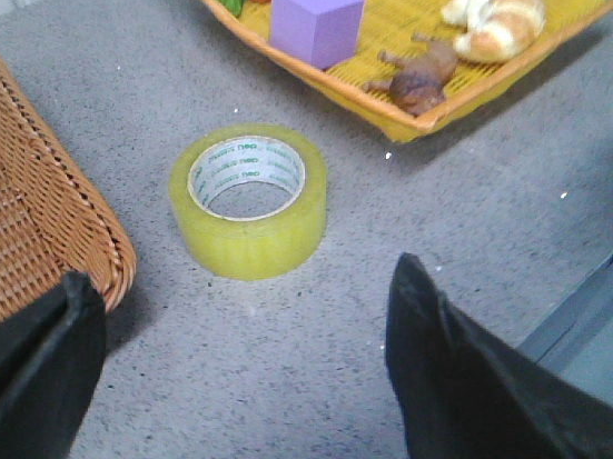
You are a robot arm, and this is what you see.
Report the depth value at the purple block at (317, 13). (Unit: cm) The purple block at (317, 13) sits about 46.1 cm away.
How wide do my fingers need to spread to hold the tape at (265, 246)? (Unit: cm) I'd put it at 10.3 cm.
